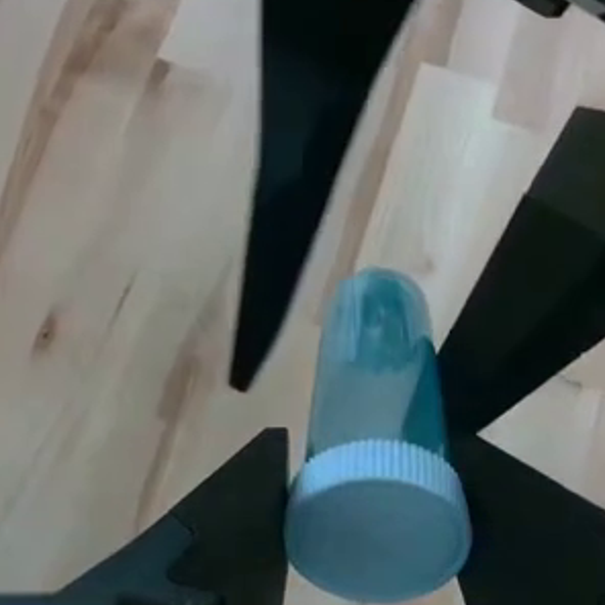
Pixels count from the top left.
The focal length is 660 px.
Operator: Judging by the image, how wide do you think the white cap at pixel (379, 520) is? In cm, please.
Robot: 2.3cm
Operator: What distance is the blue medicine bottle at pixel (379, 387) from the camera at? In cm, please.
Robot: 10.3cm
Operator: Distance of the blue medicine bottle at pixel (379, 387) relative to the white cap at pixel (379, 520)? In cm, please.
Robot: 2.4cm
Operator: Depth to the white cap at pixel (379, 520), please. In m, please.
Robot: 0.085m
